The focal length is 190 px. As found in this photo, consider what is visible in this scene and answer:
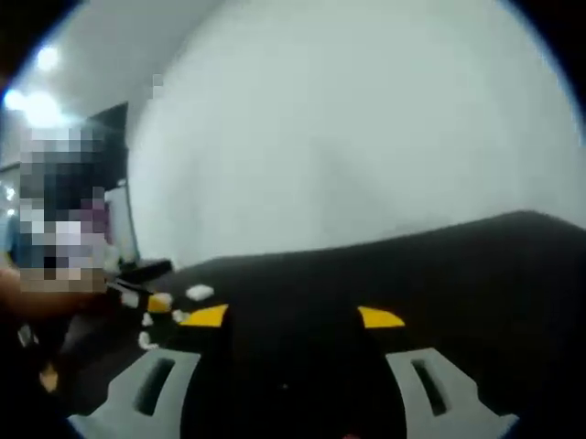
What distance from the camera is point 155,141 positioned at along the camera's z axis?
111.2 cm

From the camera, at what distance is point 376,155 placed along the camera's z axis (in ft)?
1.46

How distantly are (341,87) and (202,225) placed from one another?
828 millimetres

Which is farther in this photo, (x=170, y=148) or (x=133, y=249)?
(x=133, y=249)

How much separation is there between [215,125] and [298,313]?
816 millimetres

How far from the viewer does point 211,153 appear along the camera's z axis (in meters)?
0.76

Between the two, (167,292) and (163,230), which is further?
(163,230)

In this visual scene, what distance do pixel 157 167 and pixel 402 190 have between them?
1.45 m

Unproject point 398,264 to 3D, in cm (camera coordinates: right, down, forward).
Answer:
(16.5, 6.9, 26.8)

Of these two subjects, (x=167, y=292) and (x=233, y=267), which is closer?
(x=167, y=292)

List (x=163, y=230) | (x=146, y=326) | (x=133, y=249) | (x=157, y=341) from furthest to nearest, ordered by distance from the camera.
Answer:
1. (x=133, y=249)
2. (x=163, y=230)
3. (x=146, y=326)
4. (x=157, y=341)

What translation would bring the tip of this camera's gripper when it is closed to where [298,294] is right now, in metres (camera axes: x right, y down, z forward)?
(-0.004, 0.049, 0.131)

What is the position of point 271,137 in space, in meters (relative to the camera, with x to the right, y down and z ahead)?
(-0.073, -0.273, 0.594)

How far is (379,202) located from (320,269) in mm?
242

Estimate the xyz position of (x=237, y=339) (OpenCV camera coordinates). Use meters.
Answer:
(-0.058, 0.122, 0.167)

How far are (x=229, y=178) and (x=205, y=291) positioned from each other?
1.661ft

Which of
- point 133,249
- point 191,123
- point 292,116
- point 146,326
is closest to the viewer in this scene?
point 146,326

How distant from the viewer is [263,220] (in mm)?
669

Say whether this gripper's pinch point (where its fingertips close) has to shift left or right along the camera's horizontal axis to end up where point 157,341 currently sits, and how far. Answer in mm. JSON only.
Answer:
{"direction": "left", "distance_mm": 187}

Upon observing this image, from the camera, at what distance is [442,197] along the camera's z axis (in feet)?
1.21

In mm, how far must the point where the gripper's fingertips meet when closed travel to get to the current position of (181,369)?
98

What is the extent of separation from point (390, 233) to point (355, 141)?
258 mm

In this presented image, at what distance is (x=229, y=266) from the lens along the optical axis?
1.921ft

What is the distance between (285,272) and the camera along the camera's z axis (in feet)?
1.31

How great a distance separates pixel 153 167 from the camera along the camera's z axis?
1.16 metres

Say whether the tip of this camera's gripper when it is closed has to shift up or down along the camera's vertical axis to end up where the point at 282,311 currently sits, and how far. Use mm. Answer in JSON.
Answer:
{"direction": "down", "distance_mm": 53}

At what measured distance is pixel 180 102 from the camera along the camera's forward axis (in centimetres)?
87.2
